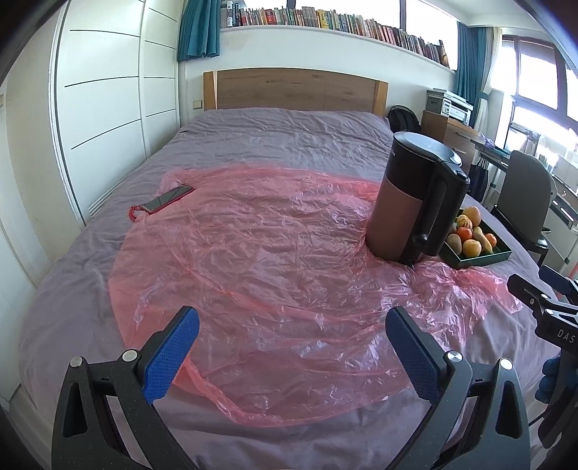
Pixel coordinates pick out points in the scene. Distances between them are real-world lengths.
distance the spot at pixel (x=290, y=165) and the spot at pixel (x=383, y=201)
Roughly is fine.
437 mm.
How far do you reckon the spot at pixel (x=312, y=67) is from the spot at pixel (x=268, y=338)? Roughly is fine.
1954 mm.
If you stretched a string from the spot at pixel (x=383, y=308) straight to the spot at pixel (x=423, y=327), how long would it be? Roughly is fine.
71 mm.
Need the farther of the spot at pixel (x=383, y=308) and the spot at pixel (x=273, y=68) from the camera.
The spot at pixel (x=273, y=68).
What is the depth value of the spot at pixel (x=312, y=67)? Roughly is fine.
1399 mm.
